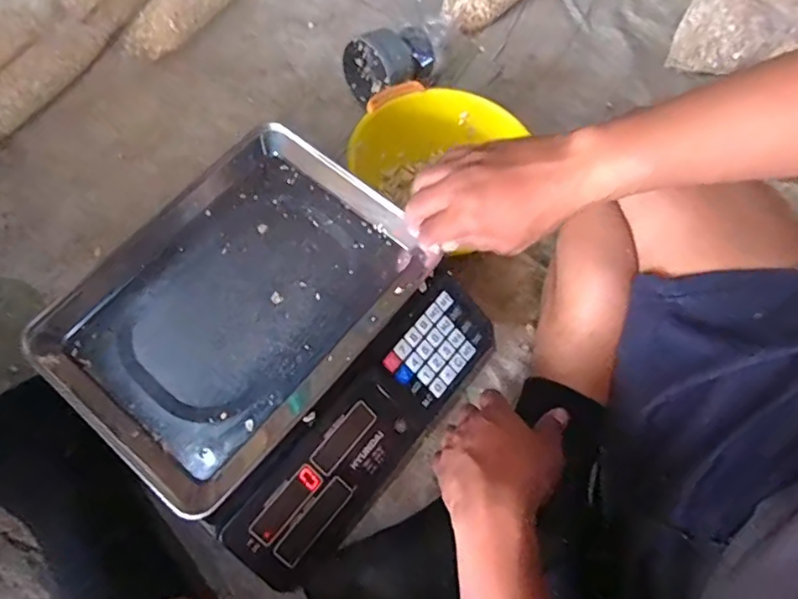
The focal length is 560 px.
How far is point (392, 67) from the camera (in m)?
0.702
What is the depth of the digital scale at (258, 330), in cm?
54.8
